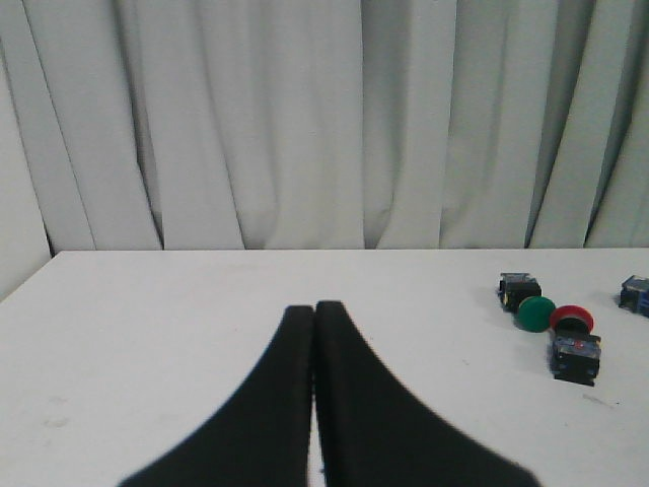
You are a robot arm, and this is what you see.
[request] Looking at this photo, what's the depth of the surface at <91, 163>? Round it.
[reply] 64 centimeters
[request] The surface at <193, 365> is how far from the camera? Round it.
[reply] 47 centimeters
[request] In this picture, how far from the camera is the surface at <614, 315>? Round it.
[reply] 54 centimeters
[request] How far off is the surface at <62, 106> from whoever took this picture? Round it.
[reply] 61 centimeters
